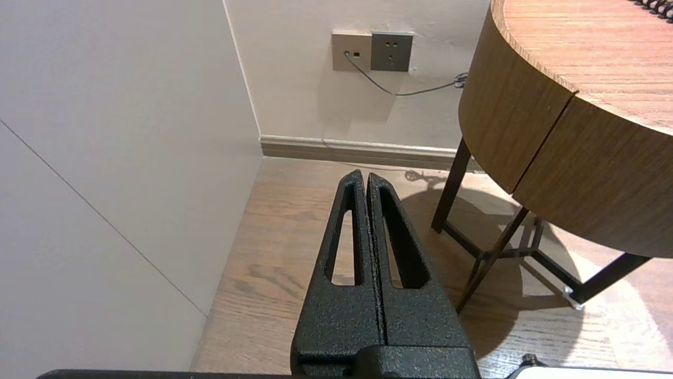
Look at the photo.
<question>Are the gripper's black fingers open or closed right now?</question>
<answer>The gripper is closed, with its two fingers together.</answer>
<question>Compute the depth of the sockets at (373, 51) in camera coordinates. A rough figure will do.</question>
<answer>33 inches</answer>
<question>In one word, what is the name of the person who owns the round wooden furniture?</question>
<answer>Unknown</answer>
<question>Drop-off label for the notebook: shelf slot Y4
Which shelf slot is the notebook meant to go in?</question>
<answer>Slot Y4</answer>
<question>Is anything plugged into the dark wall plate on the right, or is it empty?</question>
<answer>It looks empty</answer>
